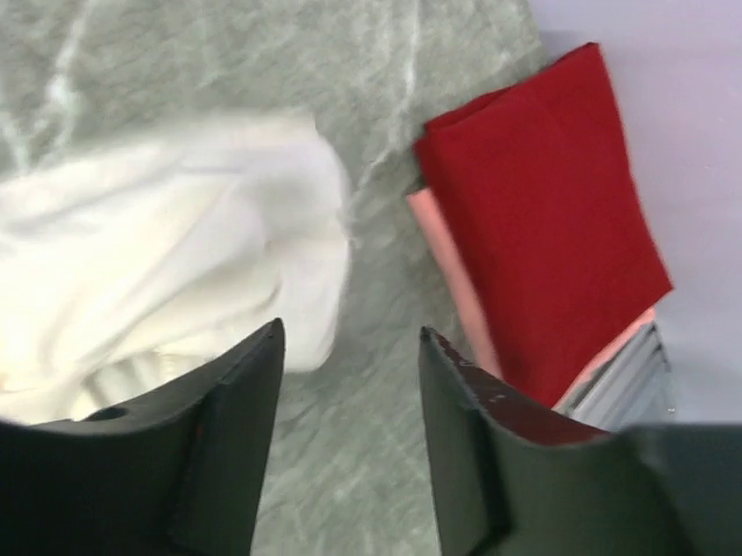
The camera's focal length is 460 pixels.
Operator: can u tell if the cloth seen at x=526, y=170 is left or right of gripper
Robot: Right
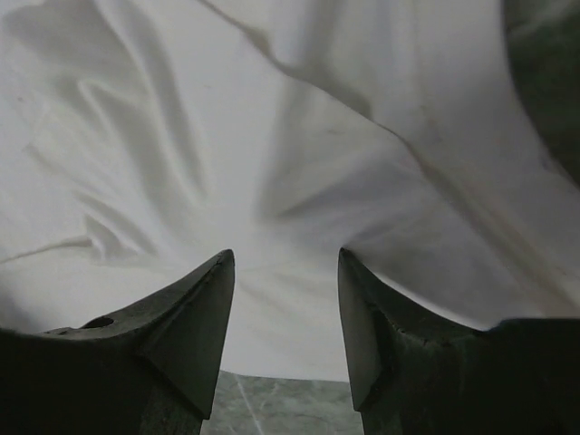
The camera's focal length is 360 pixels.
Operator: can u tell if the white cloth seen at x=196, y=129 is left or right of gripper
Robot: Left
